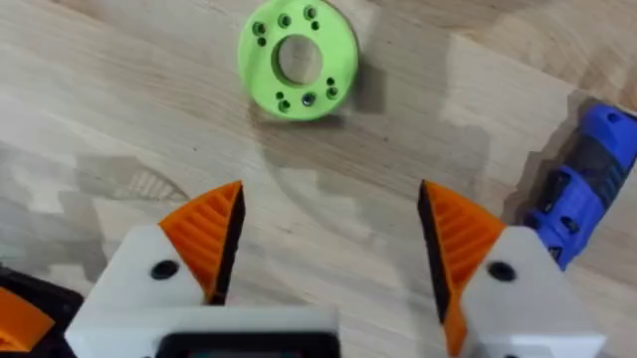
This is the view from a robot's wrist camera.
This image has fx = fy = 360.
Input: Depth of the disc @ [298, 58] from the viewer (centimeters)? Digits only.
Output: 28.0
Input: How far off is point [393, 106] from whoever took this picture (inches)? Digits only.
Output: 11.5
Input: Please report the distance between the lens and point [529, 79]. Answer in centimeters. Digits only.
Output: 27.6
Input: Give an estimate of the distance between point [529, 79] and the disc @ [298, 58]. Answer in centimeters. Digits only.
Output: 17.7
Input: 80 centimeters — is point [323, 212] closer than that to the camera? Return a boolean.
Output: True
